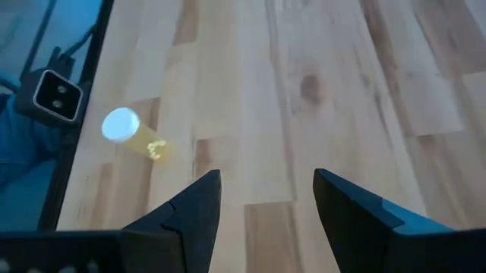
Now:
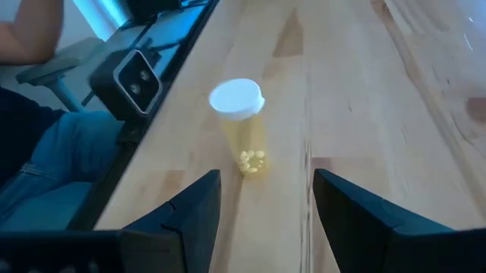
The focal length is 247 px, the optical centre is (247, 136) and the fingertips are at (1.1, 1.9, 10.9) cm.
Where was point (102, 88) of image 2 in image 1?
[25, 110]
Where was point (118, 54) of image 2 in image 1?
[31, 78]
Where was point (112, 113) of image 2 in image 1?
[45, 125]
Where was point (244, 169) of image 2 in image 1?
[151, 156]
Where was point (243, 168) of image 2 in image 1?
[151, 156]
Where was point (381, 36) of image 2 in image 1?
[259, 13]
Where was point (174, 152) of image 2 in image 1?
[104, 148]
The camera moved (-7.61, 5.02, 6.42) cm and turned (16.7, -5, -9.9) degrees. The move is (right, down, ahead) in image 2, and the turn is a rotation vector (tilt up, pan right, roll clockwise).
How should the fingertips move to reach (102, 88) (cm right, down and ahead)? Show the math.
In image 1: (25, 110)
Lens distortion: small
Without the rotation = (25, 110) rotated by (-16.7, 5, 9.9) degrees = (64, 148)
Shift in y = 148 - 88 = 60 px
Pixels from centre = 148 - 136 = 12 px
Depth = (focal length * move down - pixels from centre * move ahead) / shift = (247 * 5.02 - 12 * 6.42) / 60 = (1239.94 - 77.04) / 60 = 1162.9 / 60 = 19.4 cm
Right of the camera ≈ -11.6 cm
Down from the camera ≈ -3.8 cm
From the fingertips = (right, down, depth) - fingertips = (-11.6, -3.8, 19.4) - (1.1, 1.9, 10.9) = (-12.7, -5.7, 8.5) cm
Would the fingertips close on that exact spot? no
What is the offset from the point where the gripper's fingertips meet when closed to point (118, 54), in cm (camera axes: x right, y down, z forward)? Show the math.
In image 1: (31, 78)
Lens distortion: small
Without the rotation = (31, 78) rotated by (-16.7, 5, 9.9) degrees = (80, 122)
Shift in y = 122 - 54 = 68 px
Pixels from centre = 122 - 136 = -14 px
Depth = (focal length * move down - pixels from centre * move ahead) / shift = (247 * 5.02 - (-14) * 6.42) / 68 = (1239.94 - (-89.88)) / 68 = 1329.82 / 68 = 19.6 cm
Right of the camera ≈ -10.4 cm
Down from the camera ≈ -6.6 cm
From the fingertips = (right, down, depth) - fingertips = (-10.4, -6.6, 19.6) - (1.1, 1.9, 10.9) = (-11.5, -8.5, 8.7) cm
Would the fingertips close on that exact spot? no
